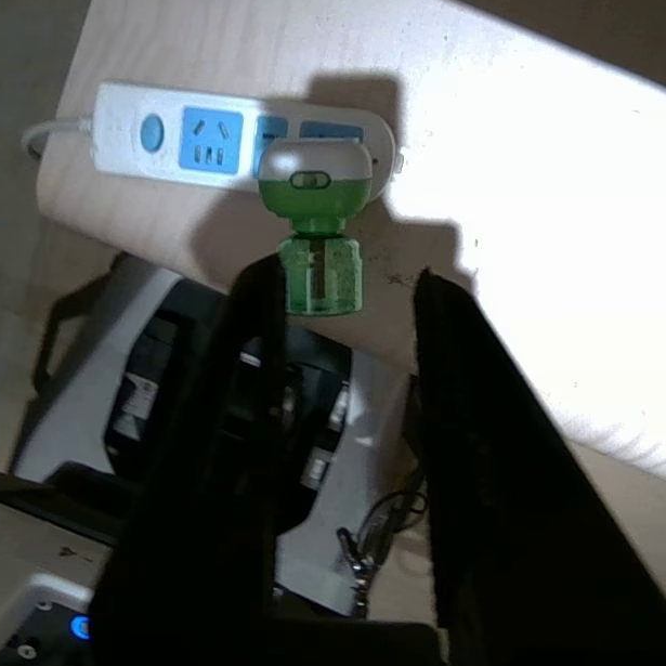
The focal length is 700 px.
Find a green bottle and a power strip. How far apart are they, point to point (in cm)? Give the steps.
Green bottle: pixel (315, 170), depth: about 30.5 cm
Power strip: pixel (191, 138), depth: about 39.7 cm
Gap across the image: about 7.7 cm
Depth gap = 39.7 - 30.5 = 9.2 cm
Distance = sqrt(gap across the image^2 + depth gap^2) = sqrt(7.7^2 + 9.2^2) = 12.0 cm
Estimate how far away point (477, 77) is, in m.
0.40
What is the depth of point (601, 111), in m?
0.40
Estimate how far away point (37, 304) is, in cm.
129.0
